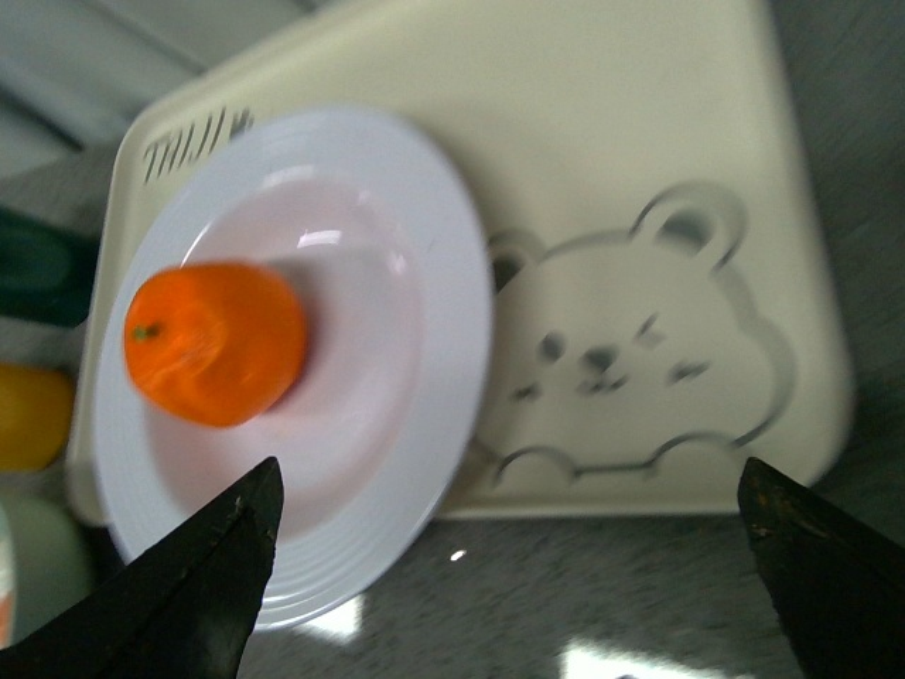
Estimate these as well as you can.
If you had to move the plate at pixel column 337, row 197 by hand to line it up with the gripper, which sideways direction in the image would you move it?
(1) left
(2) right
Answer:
2
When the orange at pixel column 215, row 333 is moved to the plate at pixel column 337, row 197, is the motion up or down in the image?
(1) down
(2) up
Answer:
2
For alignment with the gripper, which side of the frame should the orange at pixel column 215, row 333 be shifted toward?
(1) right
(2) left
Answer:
1
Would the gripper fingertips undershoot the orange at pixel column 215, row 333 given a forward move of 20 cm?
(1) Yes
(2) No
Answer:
2
